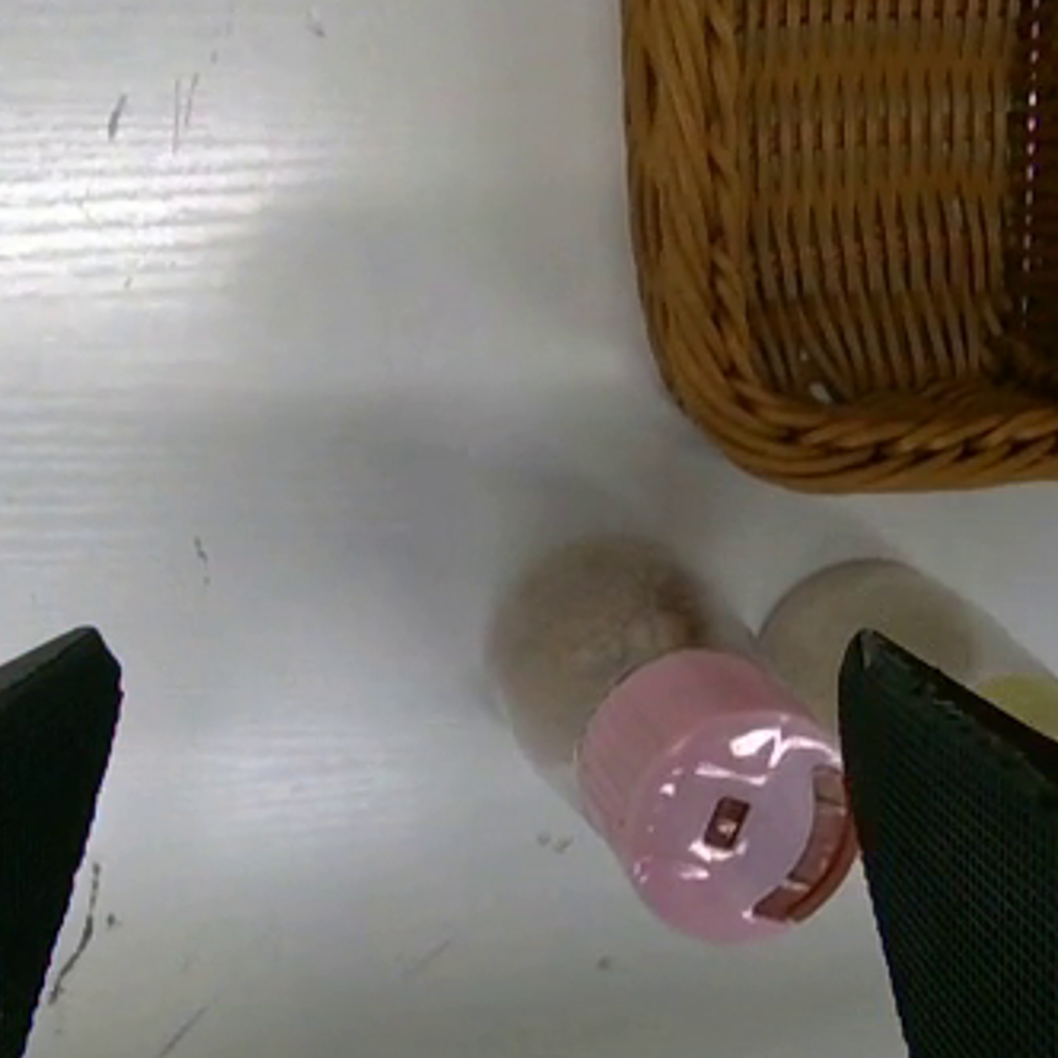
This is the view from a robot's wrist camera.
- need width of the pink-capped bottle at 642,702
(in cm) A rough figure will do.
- 4 cm
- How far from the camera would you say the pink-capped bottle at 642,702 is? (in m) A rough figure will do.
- 0.24 m
